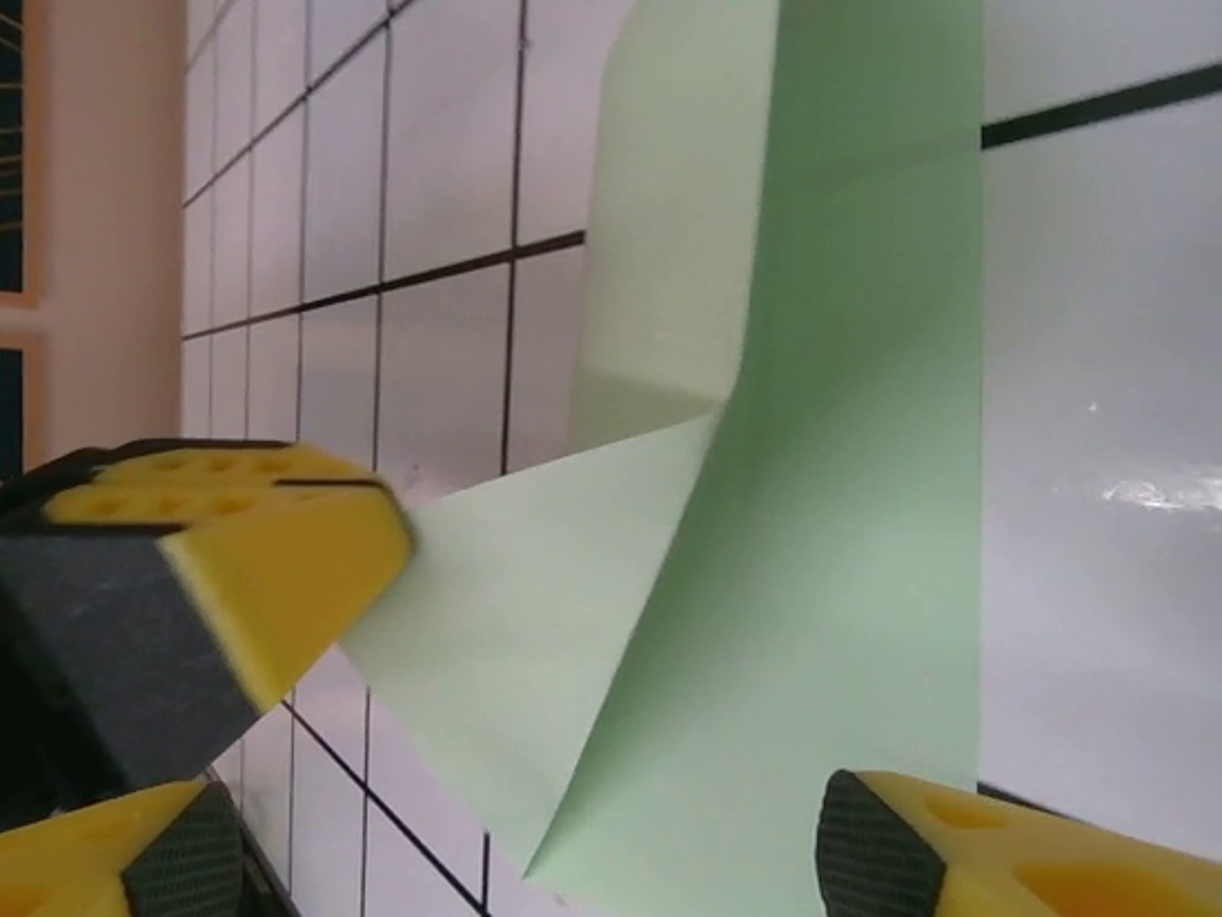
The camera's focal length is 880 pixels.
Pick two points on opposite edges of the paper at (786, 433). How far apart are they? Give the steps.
Actual size ≈ 20.9 cm
Endpoints: (578, 898), (981, 0)
Size in pixels = √((981 - 578)² + (898 - 0)²) = 984 px
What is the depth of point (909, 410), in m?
0.144
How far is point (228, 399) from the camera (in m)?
0.555
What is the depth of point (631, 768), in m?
0.208
